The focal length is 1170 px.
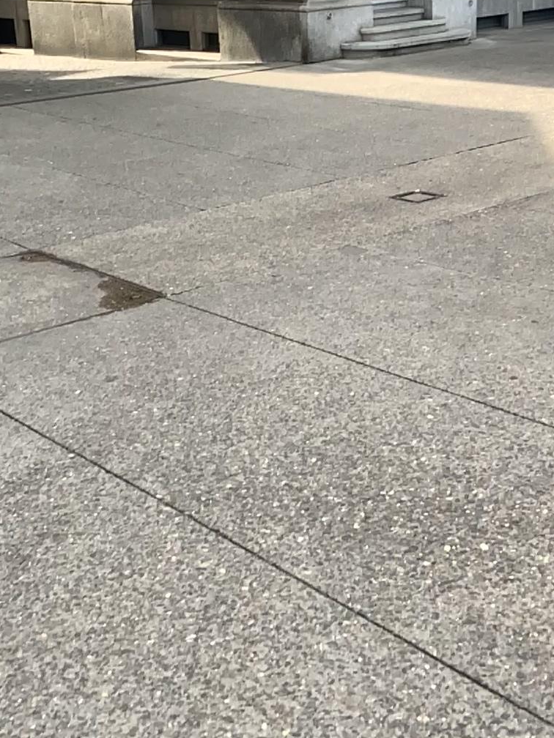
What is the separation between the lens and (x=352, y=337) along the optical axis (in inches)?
172

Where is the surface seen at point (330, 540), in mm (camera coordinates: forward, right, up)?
(2973, 131, -424)

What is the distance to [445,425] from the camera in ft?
11.8

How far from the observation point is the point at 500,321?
4.41 meters

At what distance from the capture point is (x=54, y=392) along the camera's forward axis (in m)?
4.04

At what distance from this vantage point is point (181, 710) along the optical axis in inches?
93.6

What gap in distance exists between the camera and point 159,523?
311 centimetres

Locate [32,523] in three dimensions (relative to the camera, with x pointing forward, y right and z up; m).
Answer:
(3.14, -0.64, -0.41)

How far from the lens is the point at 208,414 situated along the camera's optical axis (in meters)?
3.78

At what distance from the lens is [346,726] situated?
2.30 m

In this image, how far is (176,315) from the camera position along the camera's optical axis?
4.77m
